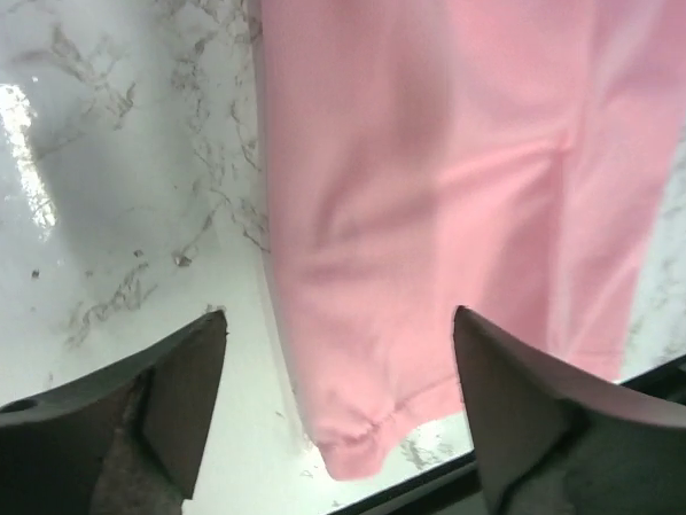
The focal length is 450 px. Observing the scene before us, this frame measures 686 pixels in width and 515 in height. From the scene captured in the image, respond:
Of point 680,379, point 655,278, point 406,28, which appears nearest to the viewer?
point 406,28

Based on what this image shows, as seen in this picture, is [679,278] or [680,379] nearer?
[679,278]

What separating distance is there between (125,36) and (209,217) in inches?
2.34

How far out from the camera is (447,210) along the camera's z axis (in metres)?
0.200

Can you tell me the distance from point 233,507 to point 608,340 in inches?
9.64

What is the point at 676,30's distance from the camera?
8.56 inches

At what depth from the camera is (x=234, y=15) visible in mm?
139

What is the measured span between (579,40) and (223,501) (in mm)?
263

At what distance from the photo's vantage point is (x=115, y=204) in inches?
5.67

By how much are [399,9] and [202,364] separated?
13.5 centimetres

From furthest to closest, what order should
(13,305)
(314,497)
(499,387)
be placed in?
(314,497)
(13,305)
(499,387)

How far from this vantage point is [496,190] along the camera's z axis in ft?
0.680

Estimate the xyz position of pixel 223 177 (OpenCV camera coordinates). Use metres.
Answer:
(-0.041, -0.028, 0.155)

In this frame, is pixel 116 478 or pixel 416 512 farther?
pixel 416 512

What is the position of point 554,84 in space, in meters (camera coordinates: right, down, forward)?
(0.094, -0.077, 0.199)

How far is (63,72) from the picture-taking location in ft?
0.415

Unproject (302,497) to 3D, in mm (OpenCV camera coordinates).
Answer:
(-21, 123, 227)

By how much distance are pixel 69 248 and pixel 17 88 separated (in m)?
0.048

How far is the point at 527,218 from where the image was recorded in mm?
221

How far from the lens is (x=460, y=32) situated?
0.172 meters

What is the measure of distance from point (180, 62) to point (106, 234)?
60mm

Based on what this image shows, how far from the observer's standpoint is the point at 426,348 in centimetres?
22.5

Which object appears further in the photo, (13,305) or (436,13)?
(436,13)
